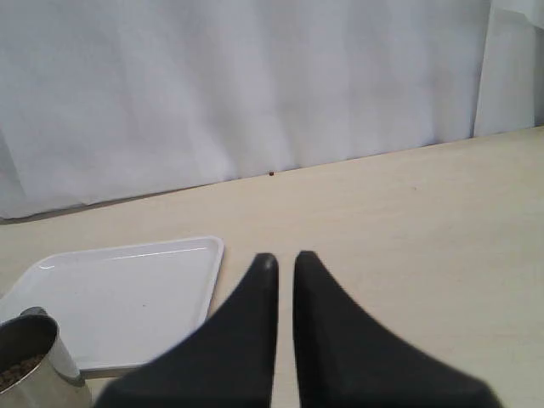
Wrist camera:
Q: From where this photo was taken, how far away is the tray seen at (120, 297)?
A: 18.6 in.
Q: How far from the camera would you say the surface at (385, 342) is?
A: 2.8 in.
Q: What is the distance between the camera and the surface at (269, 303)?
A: 3.4 in.
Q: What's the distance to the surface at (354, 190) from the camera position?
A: 23.7 in.
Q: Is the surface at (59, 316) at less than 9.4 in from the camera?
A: Nope.
